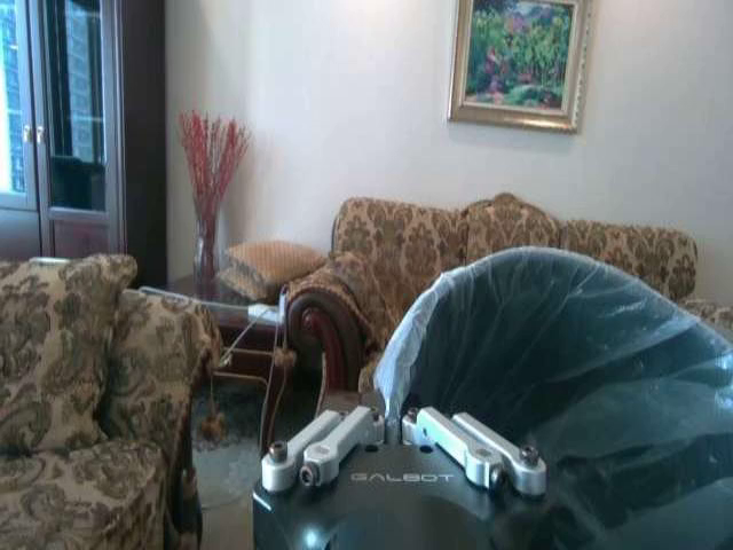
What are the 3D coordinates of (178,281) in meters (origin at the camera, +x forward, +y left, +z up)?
(2.266, 1.181, -0.022)

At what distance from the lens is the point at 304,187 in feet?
7.99

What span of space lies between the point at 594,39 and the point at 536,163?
2.162ft

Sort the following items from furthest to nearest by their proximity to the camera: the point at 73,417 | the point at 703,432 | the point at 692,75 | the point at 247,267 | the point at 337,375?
the point at 692,75 → the point at 247,267 → the point at 337,375 → the point at 73,417 → the point at 703,432

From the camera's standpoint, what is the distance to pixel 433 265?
2.11 meters

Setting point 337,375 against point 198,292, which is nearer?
point 337,375

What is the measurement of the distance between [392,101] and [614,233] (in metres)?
1.45

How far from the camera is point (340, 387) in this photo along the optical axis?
1.59m

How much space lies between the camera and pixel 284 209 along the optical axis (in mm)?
2450

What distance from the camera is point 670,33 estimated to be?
229.6cm

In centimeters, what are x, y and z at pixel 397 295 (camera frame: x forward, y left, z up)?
(211.4, -15.1, -7.8)

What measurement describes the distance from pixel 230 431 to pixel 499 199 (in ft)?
6.04

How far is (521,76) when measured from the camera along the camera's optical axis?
233.7cm

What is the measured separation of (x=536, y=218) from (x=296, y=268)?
1.41 metres

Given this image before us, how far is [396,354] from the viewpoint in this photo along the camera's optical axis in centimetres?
19.2

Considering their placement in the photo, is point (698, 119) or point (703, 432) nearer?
point (703, 432)

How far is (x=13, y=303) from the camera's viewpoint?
3.072 ft

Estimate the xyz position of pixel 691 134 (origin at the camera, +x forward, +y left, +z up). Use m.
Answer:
(2.341, -2.023, 0.670)

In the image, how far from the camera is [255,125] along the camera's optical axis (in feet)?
7.91

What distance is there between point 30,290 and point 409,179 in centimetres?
191.1

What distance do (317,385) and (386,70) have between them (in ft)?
5.08

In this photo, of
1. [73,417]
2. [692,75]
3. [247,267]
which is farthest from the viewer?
[692,75]
